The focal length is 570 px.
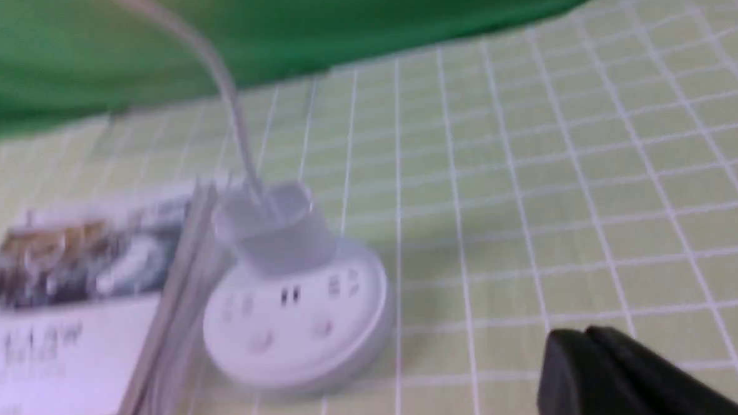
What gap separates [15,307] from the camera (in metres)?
0.45

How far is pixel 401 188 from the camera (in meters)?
0.48

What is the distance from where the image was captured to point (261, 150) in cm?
58.2

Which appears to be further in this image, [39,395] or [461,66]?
[461,66]

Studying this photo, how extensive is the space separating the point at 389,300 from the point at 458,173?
0.14 metres

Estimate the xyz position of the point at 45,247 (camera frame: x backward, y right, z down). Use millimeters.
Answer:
(-495, -279, 34)

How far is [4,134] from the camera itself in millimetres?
774

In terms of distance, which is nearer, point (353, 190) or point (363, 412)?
point (363, 412)

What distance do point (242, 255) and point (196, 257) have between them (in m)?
0.11

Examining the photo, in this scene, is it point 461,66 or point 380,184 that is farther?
point 461,66

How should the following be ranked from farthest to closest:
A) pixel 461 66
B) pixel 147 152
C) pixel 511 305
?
1. pixel 147 152
2. pixel 461 66
3. pixel 511 305

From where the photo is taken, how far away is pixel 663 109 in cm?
45.8

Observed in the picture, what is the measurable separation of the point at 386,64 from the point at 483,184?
0.771 feet

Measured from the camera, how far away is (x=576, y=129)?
1.549 ft

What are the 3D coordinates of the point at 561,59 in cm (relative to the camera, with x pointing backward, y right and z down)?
(-54.6, 18.4, -14.1)

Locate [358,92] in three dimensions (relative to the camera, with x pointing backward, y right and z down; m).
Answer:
(-0.610, -0.011, -0.123)

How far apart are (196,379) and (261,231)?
4.76 inches

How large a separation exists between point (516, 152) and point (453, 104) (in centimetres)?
10.0

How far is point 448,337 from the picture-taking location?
1.206 ft

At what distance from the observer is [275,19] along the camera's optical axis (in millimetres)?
639

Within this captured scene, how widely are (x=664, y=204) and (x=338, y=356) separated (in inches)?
9.71

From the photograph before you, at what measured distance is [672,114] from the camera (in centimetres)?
45.1

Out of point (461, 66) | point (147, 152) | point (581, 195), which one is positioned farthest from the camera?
point (147, 152)
